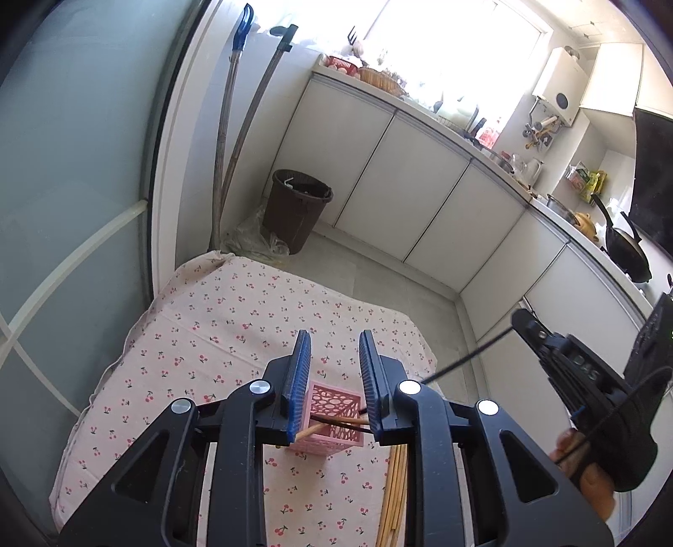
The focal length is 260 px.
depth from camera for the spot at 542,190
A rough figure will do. roughly 122 cm
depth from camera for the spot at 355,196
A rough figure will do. roughly 117 cm
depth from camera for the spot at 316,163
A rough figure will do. roughly 110 cm
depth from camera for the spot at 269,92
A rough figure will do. roughly 66 cm
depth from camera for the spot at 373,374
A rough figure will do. roughly 9 cm
